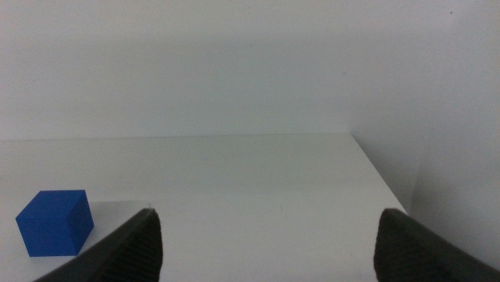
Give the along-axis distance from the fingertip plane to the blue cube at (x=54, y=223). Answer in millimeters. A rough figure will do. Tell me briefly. About 200 millimetres.
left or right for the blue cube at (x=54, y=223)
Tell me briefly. left
